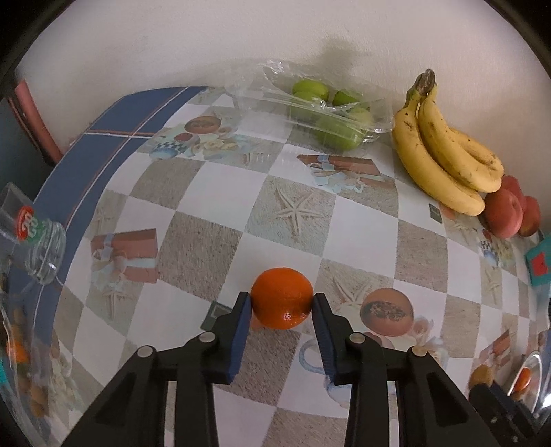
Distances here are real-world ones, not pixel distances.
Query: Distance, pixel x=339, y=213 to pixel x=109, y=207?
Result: Roughly 24.0 cm
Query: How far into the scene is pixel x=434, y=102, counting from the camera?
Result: Roughly 15.6 cm
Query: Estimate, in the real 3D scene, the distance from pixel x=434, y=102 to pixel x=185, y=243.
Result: Roughly 31.0 cm
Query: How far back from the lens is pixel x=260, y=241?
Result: Roughly 17.0 cm
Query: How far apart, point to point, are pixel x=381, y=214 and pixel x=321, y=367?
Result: Roughly 14.5 cm
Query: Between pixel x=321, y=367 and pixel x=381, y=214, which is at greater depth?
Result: Pixel x=381, y=214
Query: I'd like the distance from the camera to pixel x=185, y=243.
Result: Roughly 16.6 cm
